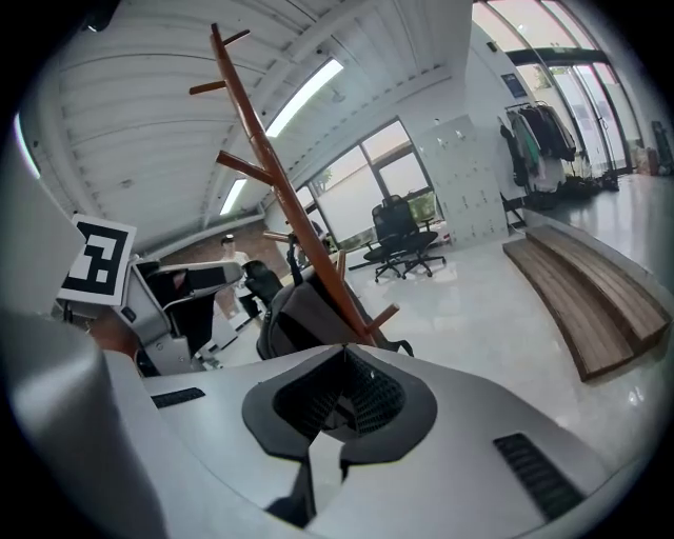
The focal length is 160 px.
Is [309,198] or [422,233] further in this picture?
[309,198]

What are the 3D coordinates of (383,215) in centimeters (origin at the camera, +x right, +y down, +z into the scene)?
(62.0, -82.1, 234.2)

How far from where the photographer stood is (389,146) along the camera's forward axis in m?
2.58

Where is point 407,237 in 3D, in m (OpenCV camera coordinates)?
(0.979, -0.480, 2.335)

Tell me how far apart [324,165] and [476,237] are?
3409 millimetres

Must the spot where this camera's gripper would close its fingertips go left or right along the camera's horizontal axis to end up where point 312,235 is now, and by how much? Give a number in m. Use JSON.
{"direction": "left", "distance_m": 0.044}

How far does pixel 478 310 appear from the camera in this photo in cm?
106.3

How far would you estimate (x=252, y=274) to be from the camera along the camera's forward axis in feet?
4.50

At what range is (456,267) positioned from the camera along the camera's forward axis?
1777 millimetres

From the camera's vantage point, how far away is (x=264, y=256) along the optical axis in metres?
4.50

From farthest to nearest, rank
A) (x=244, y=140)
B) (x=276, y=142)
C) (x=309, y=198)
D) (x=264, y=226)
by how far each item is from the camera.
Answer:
(x=264, y=226)
(x=309, y=198)
(x=276, y=142)
(x=244, y=140)

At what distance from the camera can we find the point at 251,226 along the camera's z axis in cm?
429.6

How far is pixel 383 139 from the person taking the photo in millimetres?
2553

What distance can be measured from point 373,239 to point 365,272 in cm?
86.8

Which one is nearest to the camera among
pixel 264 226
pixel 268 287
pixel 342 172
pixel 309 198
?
pixel 268 287

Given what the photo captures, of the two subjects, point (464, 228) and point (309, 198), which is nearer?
point (464, 228)

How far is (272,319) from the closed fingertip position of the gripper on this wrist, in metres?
0.15

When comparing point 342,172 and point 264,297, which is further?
point 342,172

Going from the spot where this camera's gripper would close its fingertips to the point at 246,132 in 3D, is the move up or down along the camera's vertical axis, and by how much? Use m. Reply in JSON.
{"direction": "up", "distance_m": 0.291}

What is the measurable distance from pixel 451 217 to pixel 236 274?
2.66 m

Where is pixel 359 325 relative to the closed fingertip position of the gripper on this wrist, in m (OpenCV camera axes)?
(0.038, 0.057, 0.188)

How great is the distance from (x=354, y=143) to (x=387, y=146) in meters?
0.70

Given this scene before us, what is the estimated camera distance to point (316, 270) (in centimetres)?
26.6

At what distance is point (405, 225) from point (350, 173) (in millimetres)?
1915

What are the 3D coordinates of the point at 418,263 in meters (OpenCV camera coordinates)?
(1.079, -0.068, 2.162)

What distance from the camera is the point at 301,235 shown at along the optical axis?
248 millimetres

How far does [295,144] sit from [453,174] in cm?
275.4
